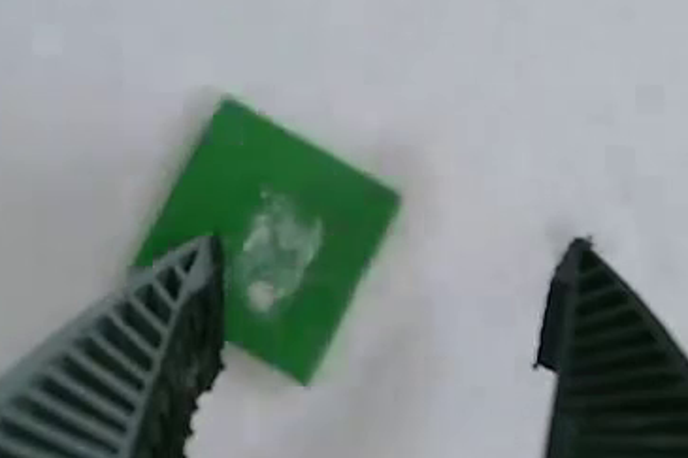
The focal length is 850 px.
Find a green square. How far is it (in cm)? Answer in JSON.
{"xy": [300, 219], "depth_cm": 15.1}
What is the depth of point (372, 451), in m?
0.144
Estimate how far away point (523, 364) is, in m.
0.146
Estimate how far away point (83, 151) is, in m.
0.154
